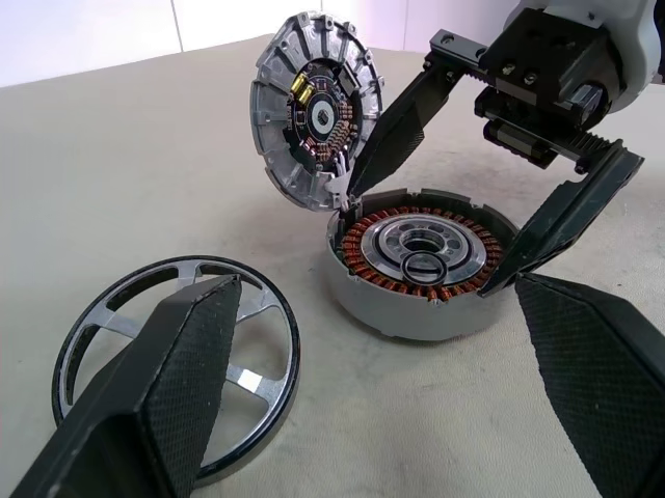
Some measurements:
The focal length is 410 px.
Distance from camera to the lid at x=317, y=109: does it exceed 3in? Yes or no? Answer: yes
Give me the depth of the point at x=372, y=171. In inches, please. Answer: roughly 7.9in
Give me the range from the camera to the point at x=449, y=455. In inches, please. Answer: roughly 5.3in
